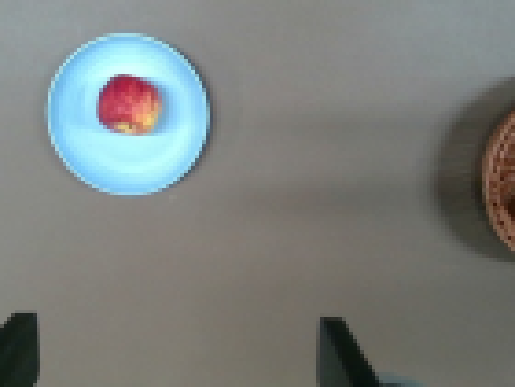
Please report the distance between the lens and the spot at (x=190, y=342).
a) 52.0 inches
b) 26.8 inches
b) 26.8 inches
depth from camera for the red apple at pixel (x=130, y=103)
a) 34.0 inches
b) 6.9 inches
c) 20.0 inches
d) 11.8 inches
c) 20.0 inches
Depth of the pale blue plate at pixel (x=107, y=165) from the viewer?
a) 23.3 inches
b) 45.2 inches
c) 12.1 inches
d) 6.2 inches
a) 23.3 inches
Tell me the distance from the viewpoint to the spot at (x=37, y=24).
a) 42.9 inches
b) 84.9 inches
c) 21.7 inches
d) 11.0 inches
c) 21.7 inches
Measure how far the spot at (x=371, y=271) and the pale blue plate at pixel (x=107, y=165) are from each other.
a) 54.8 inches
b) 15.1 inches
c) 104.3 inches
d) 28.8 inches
b) 15.1 inches
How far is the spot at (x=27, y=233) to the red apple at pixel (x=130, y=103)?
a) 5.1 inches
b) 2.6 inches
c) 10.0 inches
c) 10.0 inches
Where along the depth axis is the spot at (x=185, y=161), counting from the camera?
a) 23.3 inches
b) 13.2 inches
a) 23.3 inches
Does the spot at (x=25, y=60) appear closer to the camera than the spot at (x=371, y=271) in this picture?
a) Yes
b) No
a) Yes
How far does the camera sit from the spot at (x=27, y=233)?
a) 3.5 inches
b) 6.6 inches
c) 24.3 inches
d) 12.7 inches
c) 24.3 inches
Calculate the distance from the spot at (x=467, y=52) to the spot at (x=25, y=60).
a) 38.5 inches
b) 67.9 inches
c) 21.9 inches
c) 21.9 inches
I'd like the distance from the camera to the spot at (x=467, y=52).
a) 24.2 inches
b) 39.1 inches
a) 24.2 inches
